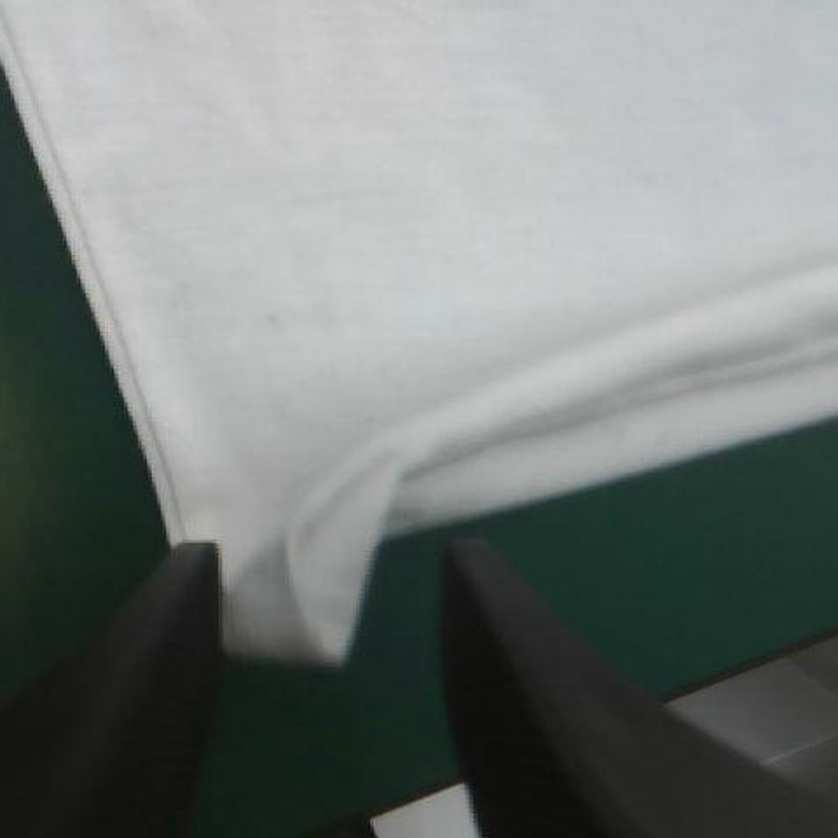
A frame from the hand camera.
The three-part move needed to put the fingertips on the T-shirt at pixel (442, 229) is 20 millimeters to the right, 41 millimeters up and 58 millimeters forward.
